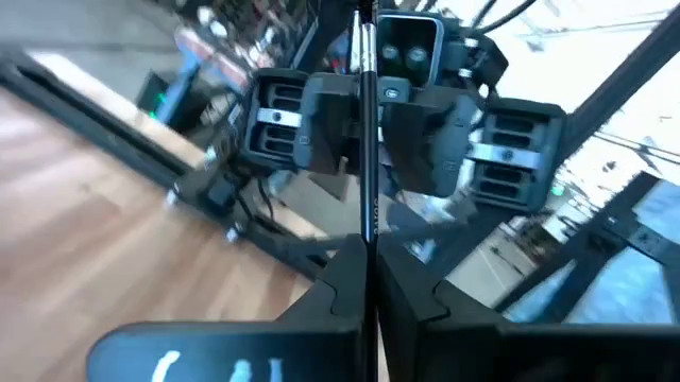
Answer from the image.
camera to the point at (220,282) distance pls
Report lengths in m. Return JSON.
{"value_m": 0.457}
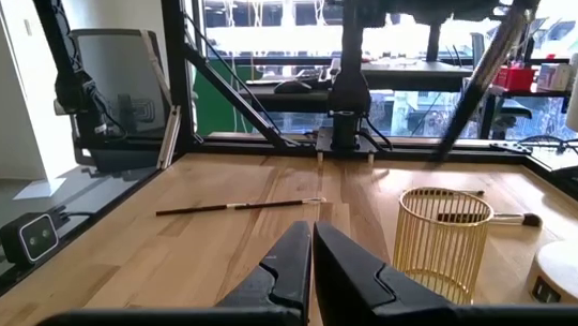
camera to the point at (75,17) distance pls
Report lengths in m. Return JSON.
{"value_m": 2.688}
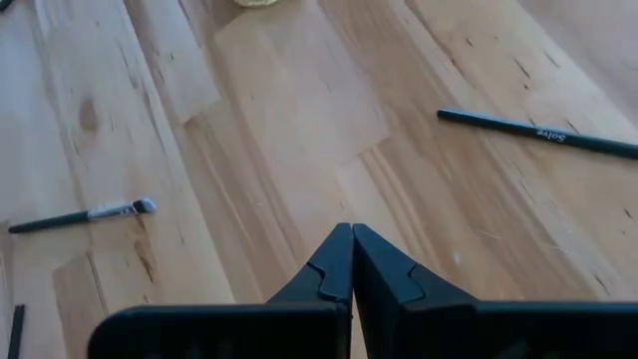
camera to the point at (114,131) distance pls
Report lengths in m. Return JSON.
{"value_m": 0.248}
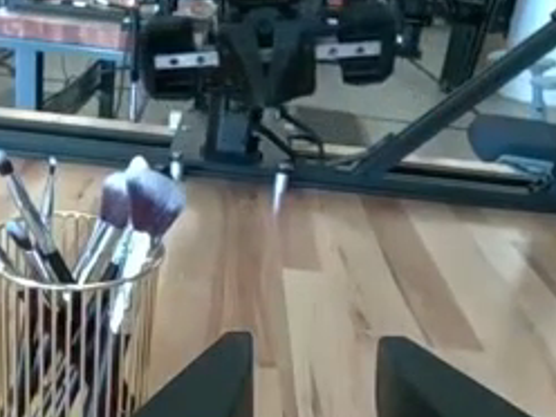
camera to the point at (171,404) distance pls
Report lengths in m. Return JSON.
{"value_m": 0.078}
